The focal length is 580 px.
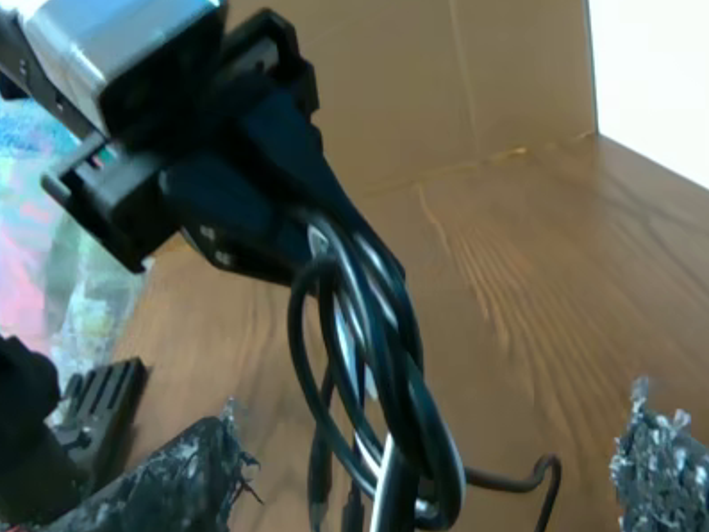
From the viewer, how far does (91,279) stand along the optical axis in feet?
3.398

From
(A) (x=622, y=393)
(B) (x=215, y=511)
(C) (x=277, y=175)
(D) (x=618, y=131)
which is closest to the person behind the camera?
(B) (x=215, y=511)

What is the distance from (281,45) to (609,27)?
81.2cm

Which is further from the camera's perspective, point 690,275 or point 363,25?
point 363,25

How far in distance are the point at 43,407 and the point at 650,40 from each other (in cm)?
81.7

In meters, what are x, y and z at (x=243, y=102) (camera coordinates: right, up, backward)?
(-0.037, 0.055, -0.199)

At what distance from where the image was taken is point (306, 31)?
885 mm

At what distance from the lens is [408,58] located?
90.8 centimetres

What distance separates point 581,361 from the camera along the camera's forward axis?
50.5 centimetres

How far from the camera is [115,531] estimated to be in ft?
0.223

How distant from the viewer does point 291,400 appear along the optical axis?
0.575 meters

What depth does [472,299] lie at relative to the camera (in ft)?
2.110

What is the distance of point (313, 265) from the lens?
0.190m

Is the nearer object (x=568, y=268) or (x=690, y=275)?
(x=690, y=275)

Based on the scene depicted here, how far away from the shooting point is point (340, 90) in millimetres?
928

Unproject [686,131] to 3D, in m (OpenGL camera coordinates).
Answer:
(0.443, 0.180, -0.724)

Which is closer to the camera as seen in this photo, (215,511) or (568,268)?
(215,511)

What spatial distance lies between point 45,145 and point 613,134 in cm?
90.7

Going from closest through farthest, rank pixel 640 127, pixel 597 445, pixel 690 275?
pixel 597 445, pixel 690 275, pixel 640 127

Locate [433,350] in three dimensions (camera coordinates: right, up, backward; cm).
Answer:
(8.1, -8.5, -58.2)

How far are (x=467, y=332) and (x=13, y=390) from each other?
0.390 meters

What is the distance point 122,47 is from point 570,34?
0.923 meters

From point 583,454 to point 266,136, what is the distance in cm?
35.3
